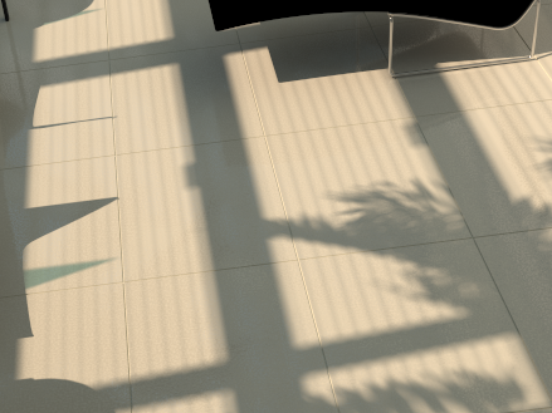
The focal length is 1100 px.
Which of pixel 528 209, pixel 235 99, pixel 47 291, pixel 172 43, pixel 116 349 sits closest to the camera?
pixel 116 349

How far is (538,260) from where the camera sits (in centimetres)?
506

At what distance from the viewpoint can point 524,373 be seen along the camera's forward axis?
4461 mm

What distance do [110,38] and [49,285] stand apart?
2.55 m

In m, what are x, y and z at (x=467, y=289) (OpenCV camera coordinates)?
(0.84, 0.37, 4.92)

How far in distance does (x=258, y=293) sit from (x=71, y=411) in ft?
3.45

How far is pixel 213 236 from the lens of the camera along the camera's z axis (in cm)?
533

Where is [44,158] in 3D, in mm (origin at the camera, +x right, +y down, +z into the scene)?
(-1270, -261, 6007)

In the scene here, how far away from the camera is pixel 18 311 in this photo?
194 inches

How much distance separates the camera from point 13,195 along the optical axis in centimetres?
572

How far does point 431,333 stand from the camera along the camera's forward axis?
15.4 feet

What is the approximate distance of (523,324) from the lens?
471cm

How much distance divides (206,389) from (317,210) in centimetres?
135

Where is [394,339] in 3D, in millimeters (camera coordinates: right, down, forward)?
(498, 567, 4662)

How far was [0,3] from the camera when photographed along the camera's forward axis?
25.4ft

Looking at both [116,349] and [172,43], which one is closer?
[116,349]

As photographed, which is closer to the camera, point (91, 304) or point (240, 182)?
point (91, 304)

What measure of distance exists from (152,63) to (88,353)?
2.66 meters

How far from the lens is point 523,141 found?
19.3 ft

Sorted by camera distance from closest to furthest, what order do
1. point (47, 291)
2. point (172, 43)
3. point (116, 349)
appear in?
point (116, 349), point (47, 291), point (172, 43)

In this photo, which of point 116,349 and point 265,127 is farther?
point 265,127

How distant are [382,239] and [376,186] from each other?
45 cm

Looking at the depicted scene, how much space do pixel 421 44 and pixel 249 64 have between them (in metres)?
1.04
